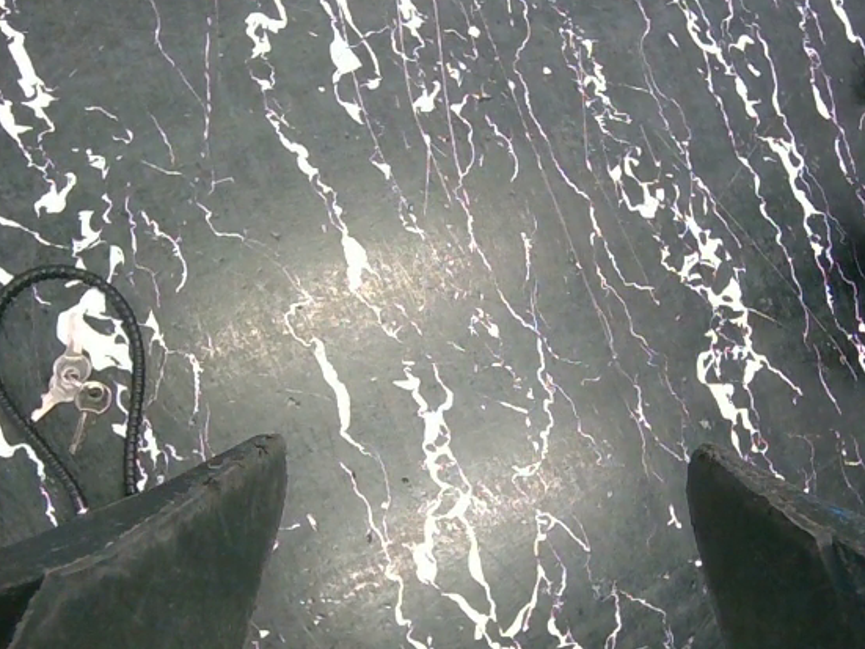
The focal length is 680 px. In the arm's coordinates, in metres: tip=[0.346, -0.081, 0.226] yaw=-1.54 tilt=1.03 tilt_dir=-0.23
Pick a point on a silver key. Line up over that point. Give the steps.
Silver key: pixel (93, 398)
Going straight down, the gripper lands at: (321, 445)
Offset right in the picture ≈ -0.101 m
Offset up in the picture ≈ 0.020 m
Picture right, in the arm's axes = (cos(yaw), sin(yaw)) = (cos(-1.54), sin(-1.54)) = (0.031, -1.000)
Picture up, in the arm's axes = (-sin(yaw), cos(yaw)) = (1.000, 0.031)
Move = offset right × picture right + offset up × picture up = -0.101 × (0.031, -1.000) + 0.020 × (1.000, 0.031) = (0.017, 0.102) m
Goal = tip + move = (0.346, -0.081) + (0.017, 0.102) = (0.363, 0.021) m
Length of the move = √(0.017² + 0.102²) = 0.103 m
Already lined up (within 0.02 m)? 0.103 ≥ 0.02, so no
